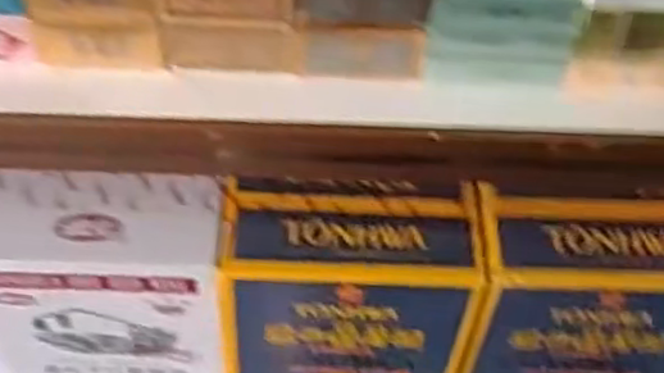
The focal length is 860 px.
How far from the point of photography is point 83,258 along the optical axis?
2.537ft

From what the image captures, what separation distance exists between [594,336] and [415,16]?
16.68 inches

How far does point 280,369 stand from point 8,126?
38.5 cm

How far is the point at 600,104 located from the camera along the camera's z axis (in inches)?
24.87

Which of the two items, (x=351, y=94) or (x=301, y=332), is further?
(x=301, y=332)

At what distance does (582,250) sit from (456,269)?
12.1 centimetres

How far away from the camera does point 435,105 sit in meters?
0.637

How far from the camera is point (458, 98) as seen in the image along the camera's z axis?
0.634 meters

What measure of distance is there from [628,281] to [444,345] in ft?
0.613

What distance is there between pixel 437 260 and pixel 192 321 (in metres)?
0.245

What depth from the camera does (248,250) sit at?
77.6cm

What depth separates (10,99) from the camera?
0.641 meters

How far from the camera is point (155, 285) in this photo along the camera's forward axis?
0.785m

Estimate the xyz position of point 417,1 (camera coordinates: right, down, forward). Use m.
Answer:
(0.056, -0.122, 0.577)

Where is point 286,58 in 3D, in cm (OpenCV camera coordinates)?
(-3.3, -9.3, 62.9)

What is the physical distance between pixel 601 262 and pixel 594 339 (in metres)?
0.100

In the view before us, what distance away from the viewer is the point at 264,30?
608 mm

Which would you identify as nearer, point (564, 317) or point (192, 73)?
point (192, 73)

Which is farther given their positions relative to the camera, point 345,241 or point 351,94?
point 345,241

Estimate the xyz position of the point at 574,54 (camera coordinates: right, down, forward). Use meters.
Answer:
(0.170, -0.092, 0.614)

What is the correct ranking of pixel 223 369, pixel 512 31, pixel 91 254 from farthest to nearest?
pixel 223 369, pixel 91 254, pixel 512 31

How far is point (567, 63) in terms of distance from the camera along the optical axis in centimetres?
61.7

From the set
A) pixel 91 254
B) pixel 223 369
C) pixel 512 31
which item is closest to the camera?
pixel 512 31
